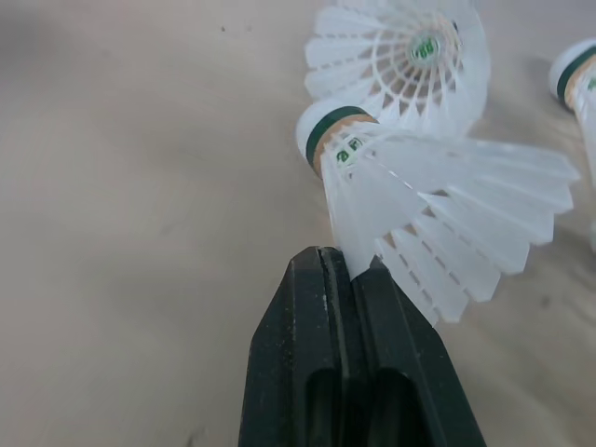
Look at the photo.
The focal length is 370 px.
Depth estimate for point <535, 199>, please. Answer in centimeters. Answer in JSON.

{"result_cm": 10.3}

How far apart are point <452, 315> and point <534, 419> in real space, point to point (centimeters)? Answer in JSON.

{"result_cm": 3.0}

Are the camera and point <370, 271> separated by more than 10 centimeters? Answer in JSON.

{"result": false}

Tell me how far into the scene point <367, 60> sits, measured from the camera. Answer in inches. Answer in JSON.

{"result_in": 6.4}

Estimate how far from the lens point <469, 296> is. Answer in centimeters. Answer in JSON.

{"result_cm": 10.0}

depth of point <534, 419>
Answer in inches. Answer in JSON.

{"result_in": 3.5}

